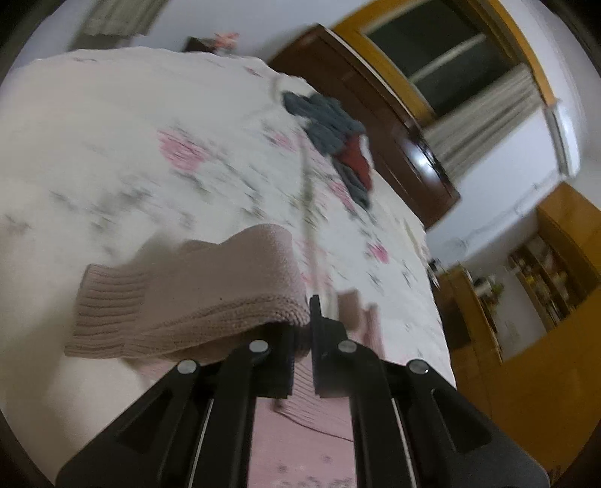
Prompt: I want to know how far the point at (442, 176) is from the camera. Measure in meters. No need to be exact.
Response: About 1.54m.

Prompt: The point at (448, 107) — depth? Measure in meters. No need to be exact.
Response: The point at (448, 107) sits about 1.34m away.

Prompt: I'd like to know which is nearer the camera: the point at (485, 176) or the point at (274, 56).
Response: The point at (274, 56), by the look of it.

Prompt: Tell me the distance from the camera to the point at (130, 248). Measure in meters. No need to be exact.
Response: The depth is 0.20m.

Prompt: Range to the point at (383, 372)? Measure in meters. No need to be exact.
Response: It's roughly 0.06m from the lens.

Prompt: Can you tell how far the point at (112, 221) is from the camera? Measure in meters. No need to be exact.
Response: 0.19m from the camera.

